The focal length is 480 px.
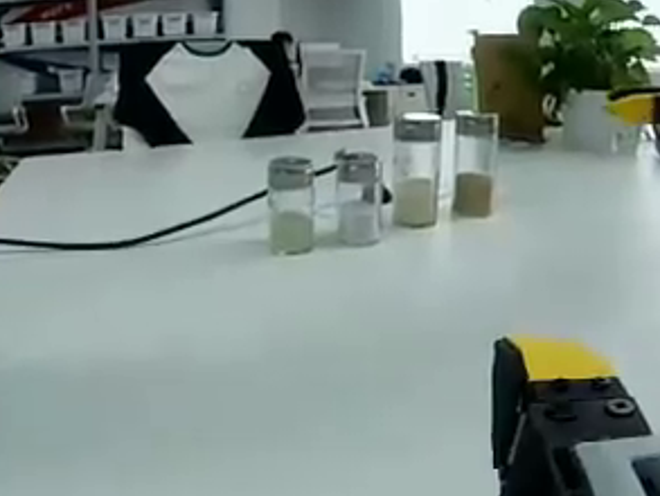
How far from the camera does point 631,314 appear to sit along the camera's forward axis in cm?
33.6

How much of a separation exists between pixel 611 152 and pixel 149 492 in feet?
3.527

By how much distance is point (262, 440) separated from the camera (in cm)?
24.1

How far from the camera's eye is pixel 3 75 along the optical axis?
3.876 meters

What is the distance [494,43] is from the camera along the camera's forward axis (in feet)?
3.465

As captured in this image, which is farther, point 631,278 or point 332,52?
point 332,52

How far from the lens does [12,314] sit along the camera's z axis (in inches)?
12.71

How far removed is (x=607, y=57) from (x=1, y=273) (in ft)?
3.677

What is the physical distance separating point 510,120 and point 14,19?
5.137m

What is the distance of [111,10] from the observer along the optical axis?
13.741 feet

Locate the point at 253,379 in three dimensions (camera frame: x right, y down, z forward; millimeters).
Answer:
(-45, 84, 290)

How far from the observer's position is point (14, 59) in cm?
388.0

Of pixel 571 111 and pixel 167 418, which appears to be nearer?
pixel 167 418

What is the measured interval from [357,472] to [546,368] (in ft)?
0.484

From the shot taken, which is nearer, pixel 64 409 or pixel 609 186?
pixel 64 409

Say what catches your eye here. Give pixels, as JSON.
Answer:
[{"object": "black cable", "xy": [111, 244]}]

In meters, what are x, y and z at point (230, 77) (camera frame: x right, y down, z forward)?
(-0.254, -0.440, 1.155)

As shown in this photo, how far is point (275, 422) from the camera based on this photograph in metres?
0.255
